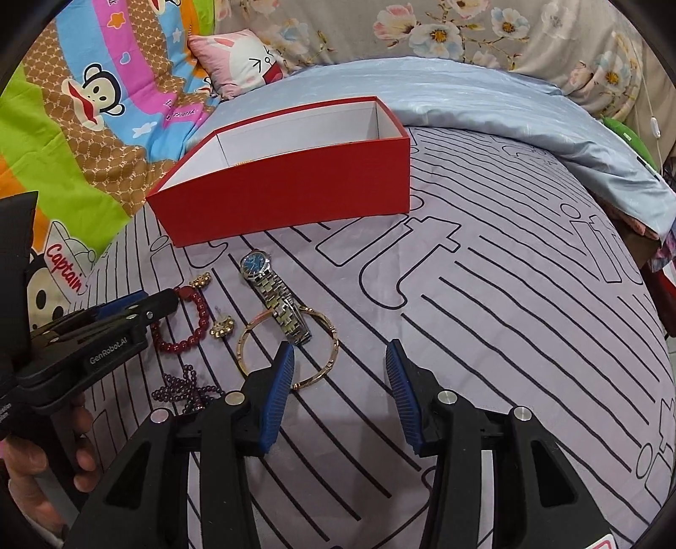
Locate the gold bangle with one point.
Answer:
(334,351)

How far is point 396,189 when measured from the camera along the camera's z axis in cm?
18.8

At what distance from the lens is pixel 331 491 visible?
0.311ft

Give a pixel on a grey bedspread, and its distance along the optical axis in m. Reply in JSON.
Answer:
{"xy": [507, 317], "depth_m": 0.134}

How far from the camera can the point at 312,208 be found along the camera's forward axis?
0.662 feet

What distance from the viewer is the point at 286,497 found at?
3.69 inches

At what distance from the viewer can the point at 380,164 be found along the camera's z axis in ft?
0.561

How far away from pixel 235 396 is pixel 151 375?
12.5 centimetres

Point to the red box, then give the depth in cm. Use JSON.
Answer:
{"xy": [296, 194], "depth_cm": 19.0}

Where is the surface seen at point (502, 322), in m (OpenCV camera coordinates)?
(0.096, 0.023, 0.133)

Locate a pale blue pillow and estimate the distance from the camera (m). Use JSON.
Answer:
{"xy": [486, 93], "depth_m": 0.415}

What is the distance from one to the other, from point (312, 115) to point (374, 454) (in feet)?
1.173

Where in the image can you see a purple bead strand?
(186,389)

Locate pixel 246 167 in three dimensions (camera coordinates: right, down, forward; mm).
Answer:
(-67, -84, 168)

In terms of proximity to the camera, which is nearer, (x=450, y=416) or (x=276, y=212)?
(x=450, y=416)

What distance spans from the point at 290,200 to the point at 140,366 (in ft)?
0.579

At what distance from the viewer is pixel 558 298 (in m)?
0.132

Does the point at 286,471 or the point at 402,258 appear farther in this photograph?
the point at 402,258

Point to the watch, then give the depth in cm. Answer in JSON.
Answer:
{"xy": [258, 266], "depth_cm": 18.4}

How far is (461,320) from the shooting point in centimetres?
14.0

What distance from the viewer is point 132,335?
11.9cm

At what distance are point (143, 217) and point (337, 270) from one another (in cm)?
32.3

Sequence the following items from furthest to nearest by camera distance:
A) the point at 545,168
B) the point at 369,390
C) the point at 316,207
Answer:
the point at 545,168, the point at 316,207, the point at 369,390
